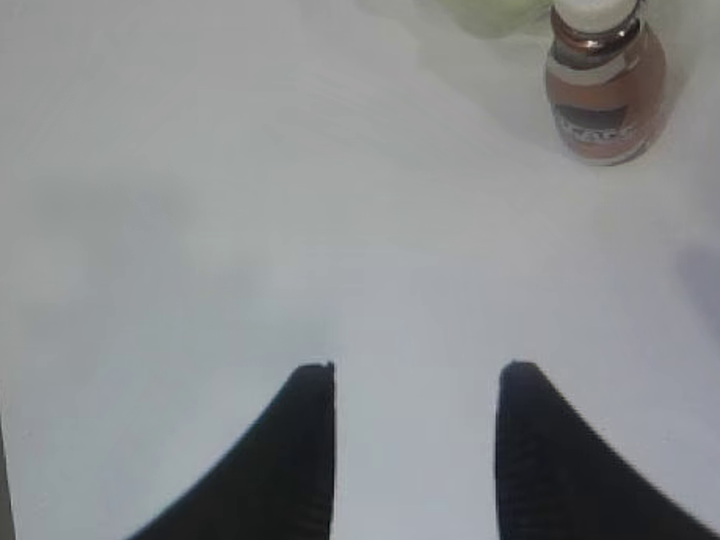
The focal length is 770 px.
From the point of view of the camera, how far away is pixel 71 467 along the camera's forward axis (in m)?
0.521

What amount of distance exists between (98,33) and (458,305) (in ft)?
1.125

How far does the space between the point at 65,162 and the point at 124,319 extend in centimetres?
13.0

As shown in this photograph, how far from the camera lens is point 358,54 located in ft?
1.626

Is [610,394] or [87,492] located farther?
[87,492]

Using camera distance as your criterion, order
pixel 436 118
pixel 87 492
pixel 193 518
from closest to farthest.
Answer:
pixel 193 518
pixel 436 118
pixel 87 492

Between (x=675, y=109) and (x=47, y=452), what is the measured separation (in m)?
0.446

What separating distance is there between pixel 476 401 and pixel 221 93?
0.268m

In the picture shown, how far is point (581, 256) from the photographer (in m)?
0.425

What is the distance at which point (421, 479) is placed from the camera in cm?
43.8

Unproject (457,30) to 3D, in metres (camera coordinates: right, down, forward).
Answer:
(0.061, -0.150, 0.474)

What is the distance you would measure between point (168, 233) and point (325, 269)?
118 millimetres

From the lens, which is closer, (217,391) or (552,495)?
(552,495)

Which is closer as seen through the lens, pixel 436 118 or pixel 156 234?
pixel 436 118

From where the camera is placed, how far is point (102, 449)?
51.5cm

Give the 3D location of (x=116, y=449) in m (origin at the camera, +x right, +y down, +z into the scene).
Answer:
(-0.154, 0.113, 0.511)

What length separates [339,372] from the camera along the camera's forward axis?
1.527ft

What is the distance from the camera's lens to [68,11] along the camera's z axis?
1.932ft

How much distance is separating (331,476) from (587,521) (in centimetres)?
4.7

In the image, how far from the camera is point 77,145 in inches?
22.20

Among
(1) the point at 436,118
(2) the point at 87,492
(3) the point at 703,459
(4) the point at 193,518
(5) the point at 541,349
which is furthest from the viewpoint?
(2) the point at 87,492

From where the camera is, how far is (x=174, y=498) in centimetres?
49.1

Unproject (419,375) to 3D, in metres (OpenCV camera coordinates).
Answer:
(0.034, 0.061, 0.448)
